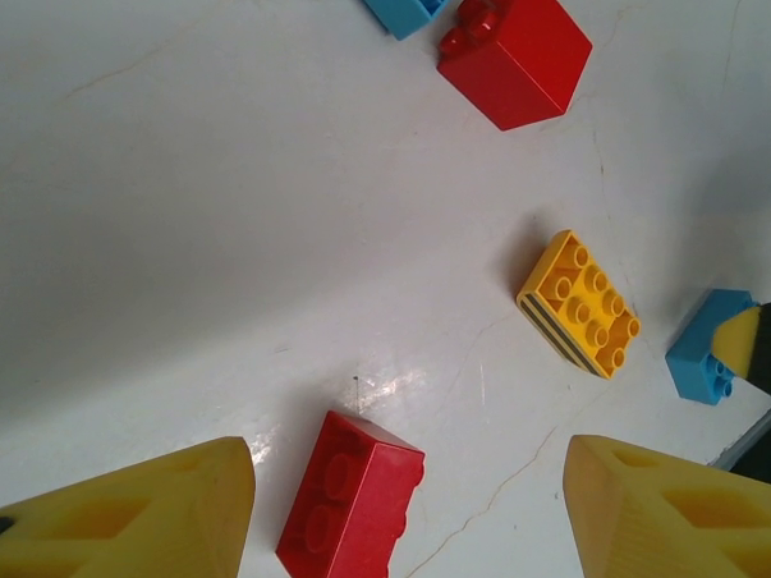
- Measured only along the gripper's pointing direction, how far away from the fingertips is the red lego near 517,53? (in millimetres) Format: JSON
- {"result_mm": 109}
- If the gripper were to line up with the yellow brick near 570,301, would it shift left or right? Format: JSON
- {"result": "right"}
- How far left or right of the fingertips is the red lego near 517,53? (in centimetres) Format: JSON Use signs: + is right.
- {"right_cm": 4}
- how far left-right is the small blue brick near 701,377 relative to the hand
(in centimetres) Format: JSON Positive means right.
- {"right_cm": 16}
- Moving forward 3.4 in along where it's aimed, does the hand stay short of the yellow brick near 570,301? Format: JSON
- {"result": true}
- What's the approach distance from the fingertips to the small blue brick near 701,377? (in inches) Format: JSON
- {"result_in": 6}
